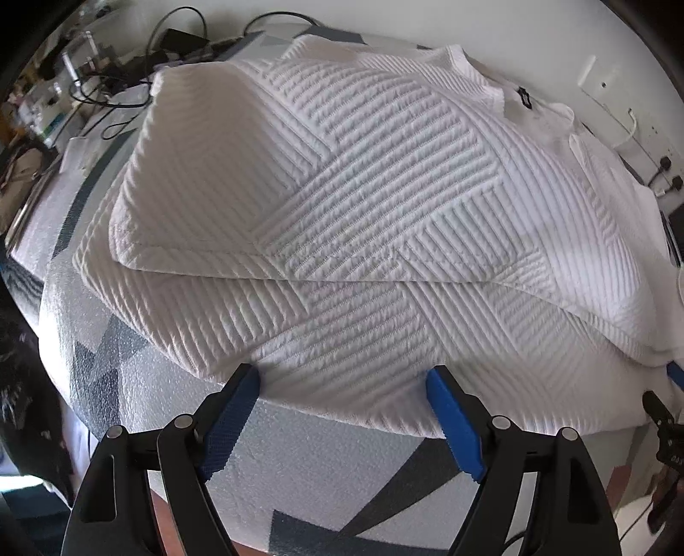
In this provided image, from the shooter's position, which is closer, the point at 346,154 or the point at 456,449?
the point at 456,449

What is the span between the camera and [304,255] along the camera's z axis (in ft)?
0.363

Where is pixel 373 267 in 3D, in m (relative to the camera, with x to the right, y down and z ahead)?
(0.014, -0.011, 0.111)

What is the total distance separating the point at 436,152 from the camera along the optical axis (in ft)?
0.296

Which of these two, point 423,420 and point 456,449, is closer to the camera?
point 456,449

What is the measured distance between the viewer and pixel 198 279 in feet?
0.357

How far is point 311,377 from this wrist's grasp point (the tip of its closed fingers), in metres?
0.025

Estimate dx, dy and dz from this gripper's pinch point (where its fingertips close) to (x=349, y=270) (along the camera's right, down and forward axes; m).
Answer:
(0.004, -0.045, -0.019)

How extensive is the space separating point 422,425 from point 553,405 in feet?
0.260

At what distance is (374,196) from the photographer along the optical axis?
101 mm

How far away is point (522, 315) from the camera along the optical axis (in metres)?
0.114

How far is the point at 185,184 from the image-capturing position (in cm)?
9.7

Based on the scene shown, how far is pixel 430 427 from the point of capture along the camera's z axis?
0.103m

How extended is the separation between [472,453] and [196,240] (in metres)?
0.135

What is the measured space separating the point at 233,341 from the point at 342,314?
50mm

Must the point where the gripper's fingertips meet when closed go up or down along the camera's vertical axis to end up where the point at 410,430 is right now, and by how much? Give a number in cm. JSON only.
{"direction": "down", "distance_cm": 2.7}

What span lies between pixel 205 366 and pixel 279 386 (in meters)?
0.035

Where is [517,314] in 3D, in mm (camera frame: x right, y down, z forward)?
(92, 11, 114)

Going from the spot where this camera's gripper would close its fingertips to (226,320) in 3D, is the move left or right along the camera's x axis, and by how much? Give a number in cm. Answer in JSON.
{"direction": "left", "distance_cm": 5.0}

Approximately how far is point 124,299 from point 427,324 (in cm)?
14.5

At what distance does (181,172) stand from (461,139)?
12.2 centimetres

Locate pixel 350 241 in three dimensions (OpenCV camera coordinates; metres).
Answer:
(0.004, -0.022, 0.108)

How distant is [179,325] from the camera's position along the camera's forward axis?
104 millimetres

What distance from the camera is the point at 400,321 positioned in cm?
11.1
